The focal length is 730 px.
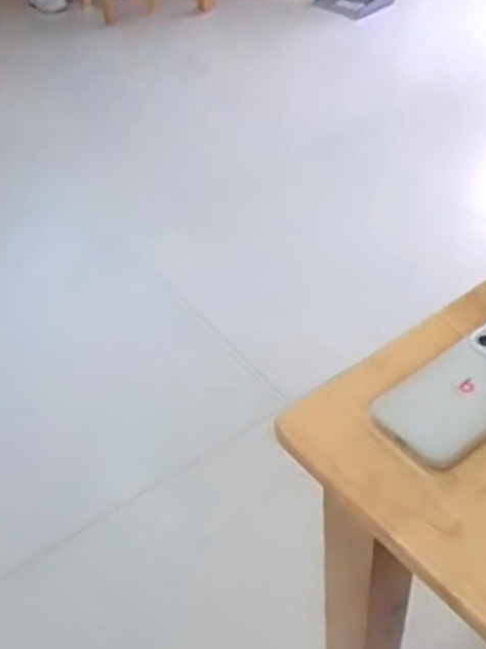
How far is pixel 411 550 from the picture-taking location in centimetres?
46.2

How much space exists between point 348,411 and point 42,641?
1.055 m

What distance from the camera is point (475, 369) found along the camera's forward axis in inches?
22.00

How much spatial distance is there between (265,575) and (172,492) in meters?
0.263

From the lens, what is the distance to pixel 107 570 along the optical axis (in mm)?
1371

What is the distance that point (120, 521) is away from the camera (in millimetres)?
1376

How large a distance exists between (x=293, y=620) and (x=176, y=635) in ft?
0.779

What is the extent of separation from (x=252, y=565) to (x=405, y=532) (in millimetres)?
1046

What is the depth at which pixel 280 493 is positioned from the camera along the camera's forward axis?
1464 mm

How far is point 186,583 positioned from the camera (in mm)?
1421

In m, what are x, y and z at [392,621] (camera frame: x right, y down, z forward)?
(0.142, 0.283, 0.677)

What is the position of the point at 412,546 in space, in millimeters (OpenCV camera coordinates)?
(110, 144, 463)

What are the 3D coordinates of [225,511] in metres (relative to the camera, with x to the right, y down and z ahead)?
(-0.036, 0.377, 1.446)

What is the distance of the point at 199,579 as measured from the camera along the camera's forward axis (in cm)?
142.7

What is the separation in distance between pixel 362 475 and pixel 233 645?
1076 mm

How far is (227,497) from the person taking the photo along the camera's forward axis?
1.441 meters

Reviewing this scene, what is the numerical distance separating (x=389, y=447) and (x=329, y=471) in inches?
2.01

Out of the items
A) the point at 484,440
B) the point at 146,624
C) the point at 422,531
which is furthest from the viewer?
the point at 146,624

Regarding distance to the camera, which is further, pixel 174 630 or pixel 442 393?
pixel 174 630

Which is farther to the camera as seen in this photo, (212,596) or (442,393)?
(212,596)

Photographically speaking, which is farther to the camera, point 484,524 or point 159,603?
point 159,603

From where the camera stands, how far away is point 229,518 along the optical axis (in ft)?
4.747

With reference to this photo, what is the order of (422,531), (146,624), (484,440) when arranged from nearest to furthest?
1. (422,531)
2. (484,440)
3. (146,624)
